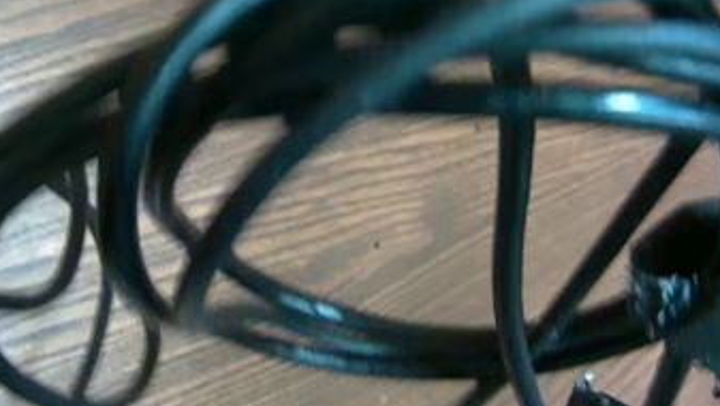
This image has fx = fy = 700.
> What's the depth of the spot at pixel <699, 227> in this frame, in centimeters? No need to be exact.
12
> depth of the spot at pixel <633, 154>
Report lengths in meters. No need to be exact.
0.62
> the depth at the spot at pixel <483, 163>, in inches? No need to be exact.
20
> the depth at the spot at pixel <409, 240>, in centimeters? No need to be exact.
44
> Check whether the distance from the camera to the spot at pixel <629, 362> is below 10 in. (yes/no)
no
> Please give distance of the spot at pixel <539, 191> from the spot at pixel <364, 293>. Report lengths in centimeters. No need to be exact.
19
